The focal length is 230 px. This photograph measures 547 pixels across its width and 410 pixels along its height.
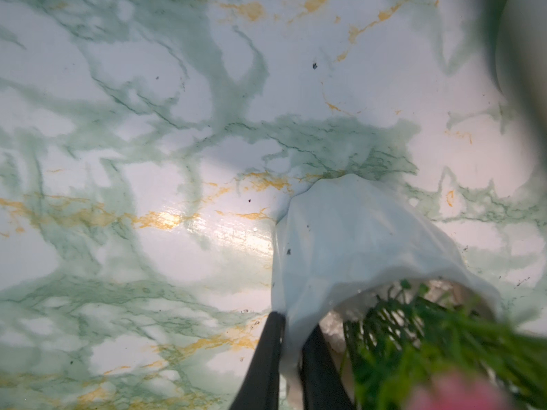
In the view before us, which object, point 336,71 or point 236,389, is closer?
point 336,71

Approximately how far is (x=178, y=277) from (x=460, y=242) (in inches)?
8.23

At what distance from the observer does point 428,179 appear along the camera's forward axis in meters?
0.151

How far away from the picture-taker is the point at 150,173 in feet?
0.446

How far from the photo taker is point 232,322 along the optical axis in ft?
0.592

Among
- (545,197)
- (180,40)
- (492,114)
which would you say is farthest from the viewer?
(545,197)

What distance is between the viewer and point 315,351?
73 millimetres

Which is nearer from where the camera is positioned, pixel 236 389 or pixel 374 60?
pixel 374 60

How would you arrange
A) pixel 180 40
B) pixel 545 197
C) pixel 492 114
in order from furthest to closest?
1. pixel 545 197
2. pixel 492 114
3. pixel 180 40

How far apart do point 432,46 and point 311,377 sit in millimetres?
160

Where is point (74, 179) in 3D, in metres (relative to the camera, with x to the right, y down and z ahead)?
(-0.109, -0.014, 0.134)

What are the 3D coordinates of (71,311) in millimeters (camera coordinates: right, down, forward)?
(-132, 65, 165)

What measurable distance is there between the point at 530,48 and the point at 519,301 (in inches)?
8.18

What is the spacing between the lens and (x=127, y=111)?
0.124m

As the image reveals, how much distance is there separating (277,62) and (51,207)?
0.482 feet

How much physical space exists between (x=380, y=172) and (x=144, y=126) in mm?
141

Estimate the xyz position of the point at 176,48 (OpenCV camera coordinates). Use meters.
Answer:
(-0.048, -0.073, 0.115)

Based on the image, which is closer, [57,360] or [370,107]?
[370,107]

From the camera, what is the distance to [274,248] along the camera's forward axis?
0.159 metres

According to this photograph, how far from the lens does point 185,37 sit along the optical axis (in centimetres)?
11.3

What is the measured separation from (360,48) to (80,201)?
0.175 meters

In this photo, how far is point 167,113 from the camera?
0.410 ft

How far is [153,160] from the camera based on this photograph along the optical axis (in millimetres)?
133
